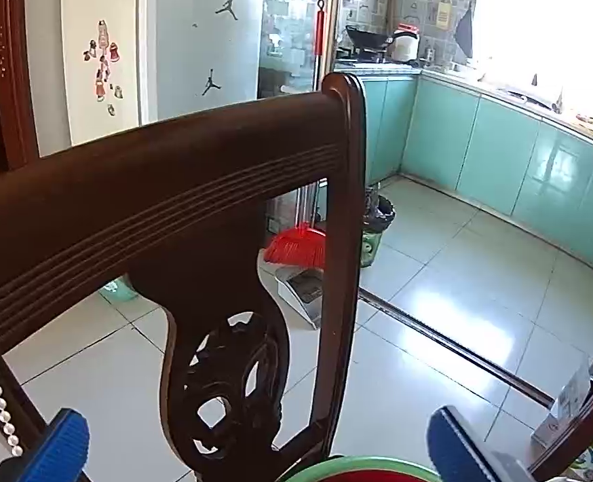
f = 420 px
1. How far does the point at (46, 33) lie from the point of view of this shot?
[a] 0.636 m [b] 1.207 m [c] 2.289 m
b
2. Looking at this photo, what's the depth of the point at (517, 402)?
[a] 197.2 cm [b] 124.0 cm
b
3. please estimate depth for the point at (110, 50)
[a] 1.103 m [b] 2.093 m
a
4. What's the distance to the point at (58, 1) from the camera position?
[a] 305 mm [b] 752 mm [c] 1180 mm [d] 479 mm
c
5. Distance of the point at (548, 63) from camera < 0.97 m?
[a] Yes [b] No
b
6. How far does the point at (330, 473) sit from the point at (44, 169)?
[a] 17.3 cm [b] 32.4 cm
b
